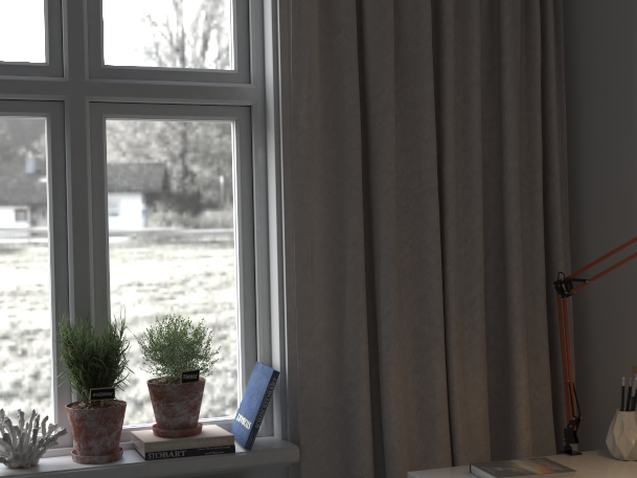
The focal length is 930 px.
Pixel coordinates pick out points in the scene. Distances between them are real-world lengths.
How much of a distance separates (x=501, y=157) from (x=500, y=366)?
1.97 feet

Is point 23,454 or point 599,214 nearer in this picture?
point 23,454

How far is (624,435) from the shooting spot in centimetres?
244

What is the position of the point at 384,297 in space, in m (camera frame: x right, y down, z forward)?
(0.17, 0.16, 2.47)

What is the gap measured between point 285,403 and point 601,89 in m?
1.26

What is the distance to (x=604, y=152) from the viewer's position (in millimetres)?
2680

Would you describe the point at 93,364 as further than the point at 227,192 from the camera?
No

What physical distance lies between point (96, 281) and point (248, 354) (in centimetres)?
47

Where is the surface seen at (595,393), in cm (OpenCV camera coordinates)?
(80, 45, 273)

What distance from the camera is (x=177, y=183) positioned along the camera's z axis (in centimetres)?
255

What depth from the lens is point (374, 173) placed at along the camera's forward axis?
2495mm

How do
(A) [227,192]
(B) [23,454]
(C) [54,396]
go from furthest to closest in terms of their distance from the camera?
(A) [227,192] → (C) [54,396] → (B) [23,454]

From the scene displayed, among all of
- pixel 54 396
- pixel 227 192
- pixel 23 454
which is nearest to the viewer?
pixel 23 454

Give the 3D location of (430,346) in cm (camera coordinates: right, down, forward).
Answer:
(30, 29, 255)

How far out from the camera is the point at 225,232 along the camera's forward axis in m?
2.60

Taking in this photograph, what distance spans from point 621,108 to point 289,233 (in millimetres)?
978

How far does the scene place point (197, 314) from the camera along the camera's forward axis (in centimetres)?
257

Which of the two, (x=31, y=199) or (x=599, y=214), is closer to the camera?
(x=31, y=199)

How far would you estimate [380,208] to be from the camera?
97.8 inches

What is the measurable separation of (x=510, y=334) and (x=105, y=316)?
3.66 feet

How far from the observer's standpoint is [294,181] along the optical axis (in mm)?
2461

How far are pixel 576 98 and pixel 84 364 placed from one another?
1.60 m

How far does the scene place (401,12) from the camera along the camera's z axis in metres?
2.58
